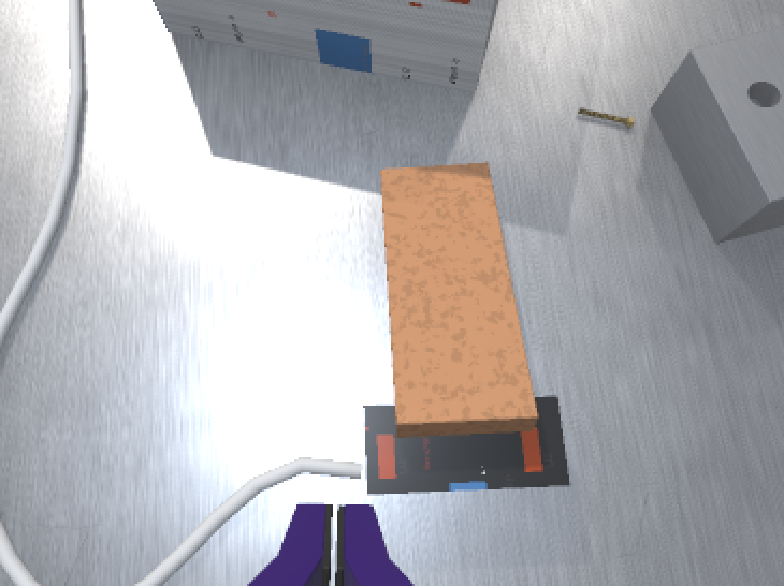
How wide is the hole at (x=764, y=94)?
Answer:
around 0.5 inches
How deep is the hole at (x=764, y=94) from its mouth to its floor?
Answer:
around 0.5 inches
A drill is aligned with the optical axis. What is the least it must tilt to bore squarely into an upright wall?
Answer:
around 73 degrees
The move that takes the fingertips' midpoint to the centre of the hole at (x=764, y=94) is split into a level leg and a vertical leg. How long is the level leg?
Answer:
around 9.3 inches
